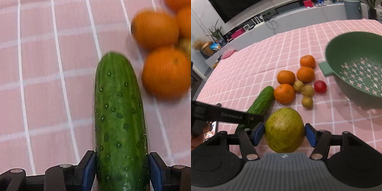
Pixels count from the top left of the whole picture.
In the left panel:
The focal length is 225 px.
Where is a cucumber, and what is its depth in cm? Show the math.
Location: (120, 131)
Edges: (95, 137), (146, 134)
Size in pixels = √((146 - 95)² + (137 - 134)²) = 51 px
Real size ≈ 3.3 cm
Distance from the camera = focal length × real size / size in pixels = 225 × 3.3 / 51 = 14.6 cm
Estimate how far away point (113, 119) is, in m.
0.139
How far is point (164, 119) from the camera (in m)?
0.199
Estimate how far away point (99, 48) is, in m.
0.211
